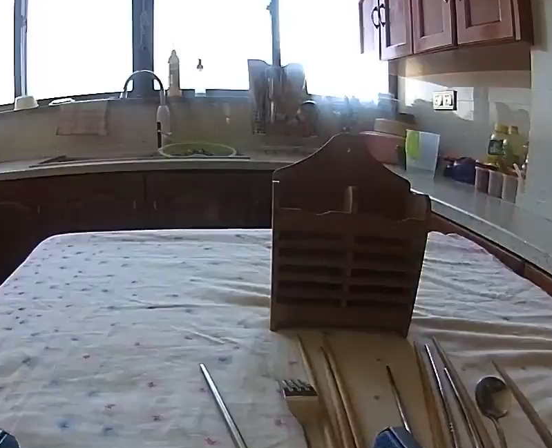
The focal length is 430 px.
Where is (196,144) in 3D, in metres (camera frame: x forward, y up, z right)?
(1.752, 0.338, -0.320)

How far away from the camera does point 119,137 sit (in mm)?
1842

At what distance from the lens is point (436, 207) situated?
945 mm

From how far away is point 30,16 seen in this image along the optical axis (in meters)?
1.804

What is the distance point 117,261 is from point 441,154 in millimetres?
1654

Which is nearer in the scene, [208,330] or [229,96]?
[208,330]

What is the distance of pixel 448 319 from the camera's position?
1.438 feet

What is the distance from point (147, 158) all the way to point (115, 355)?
4.090 ft

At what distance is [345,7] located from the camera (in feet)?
6.749

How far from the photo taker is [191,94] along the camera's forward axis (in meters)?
1.919

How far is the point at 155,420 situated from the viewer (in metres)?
0.251

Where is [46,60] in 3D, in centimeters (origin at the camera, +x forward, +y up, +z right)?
(188.2, 91.2, -112.0)

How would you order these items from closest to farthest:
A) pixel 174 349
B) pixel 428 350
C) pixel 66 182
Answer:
pixel 174 349 → pixel 428 350 → pixel 66 182

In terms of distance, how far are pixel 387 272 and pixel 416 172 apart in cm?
118.5

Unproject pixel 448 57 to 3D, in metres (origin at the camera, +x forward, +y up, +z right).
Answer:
(1.438, 0.644, 0.665)

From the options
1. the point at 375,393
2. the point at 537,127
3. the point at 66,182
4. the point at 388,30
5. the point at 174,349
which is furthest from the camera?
the point at 388,30

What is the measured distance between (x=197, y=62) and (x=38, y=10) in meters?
0.916

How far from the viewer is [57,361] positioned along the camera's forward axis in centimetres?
30.1

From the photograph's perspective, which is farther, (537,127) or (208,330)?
(537,127)

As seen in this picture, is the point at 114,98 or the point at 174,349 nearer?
the point at 174,349

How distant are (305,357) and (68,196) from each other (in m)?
1.268

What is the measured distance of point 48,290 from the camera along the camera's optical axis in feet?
1.454

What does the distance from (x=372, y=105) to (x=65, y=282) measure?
1.864 meters
